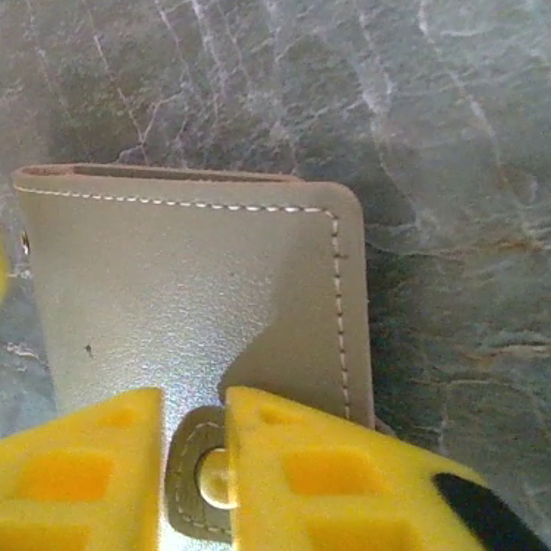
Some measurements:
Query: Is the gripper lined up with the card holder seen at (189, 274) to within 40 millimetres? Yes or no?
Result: Yes.
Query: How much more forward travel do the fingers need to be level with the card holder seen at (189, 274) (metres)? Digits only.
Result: 0.011
